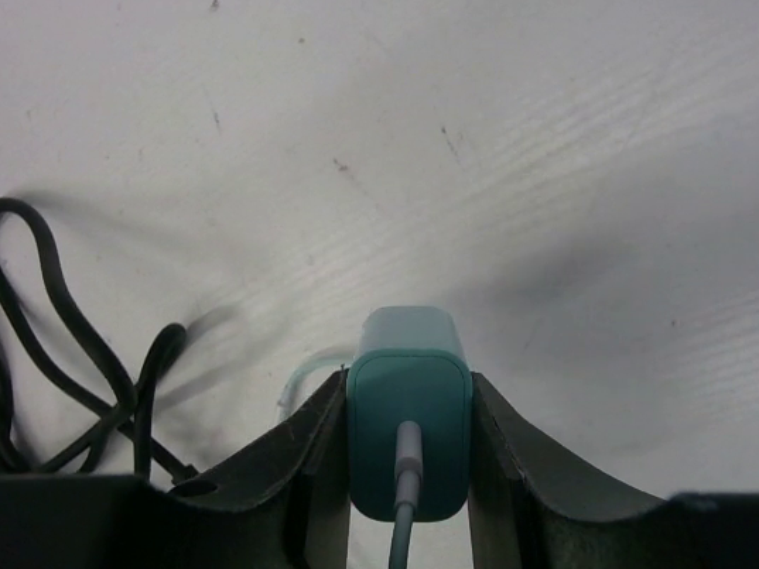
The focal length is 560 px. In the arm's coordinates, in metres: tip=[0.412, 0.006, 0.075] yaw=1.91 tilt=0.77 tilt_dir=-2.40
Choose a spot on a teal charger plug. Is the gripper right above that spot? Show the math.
Teal charger plug: pixel (409, 374)
Going straight down, the gripper lands at: (410, 386)
Offset right in the picture ≈ 0.010 m
Offset up in the picture ≈ 0.010 m
Picture right, in the arm's axes = (cos(yaw), sin(yaw)) = (cos(1.91), sin(1.91)) = (-0.333, 0.943)
Picture up, in the arm's axes = (-sin(yaw), cos(yaw)) = (-0.943, -0.333)
Move = offset right * picture right + offset up * picture up = 0.010 * (-0.333, 0.943) + 0.010 * (-0.943, -0.333) = (-0.013, 0.006) m
Target = tip + move = (0.412, 0.006) + (-0.013, 0.006) = (0.399, 0.012) m
Length of the move = sqrt((-0.013)^2 + 0.006^2) = 0.014 m
Lined up (within 0.02 m)? 0.014 < 0.02, so yes
